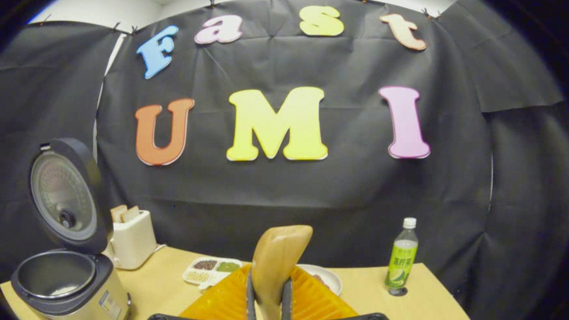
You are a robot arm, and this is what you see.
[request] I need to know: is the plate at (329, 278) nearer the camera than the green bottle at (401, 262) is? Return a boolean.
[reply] False
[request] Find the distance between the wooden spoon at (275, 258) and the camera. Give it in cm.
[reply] 10.0
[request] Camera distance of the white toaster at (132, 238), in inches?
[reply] 18.1
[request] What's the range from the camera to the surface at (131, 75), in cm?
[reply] 77.0
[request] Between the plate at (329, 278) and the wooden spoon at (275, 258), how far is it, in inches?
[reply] 19.8
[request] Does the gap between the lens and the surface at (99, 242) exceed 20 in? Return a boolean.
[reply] False
